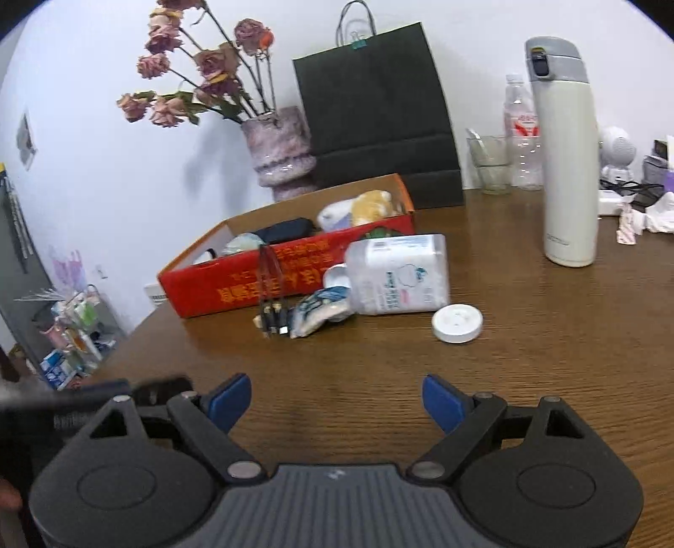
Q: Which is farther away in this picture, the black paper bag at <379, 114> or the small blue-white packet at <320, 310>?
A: the black paper bag
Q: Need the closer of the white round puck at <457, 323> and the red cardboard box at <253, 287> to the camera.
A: the white round puck
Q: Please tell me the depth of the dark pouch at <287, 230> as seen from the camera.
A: approx. 48.8 cm
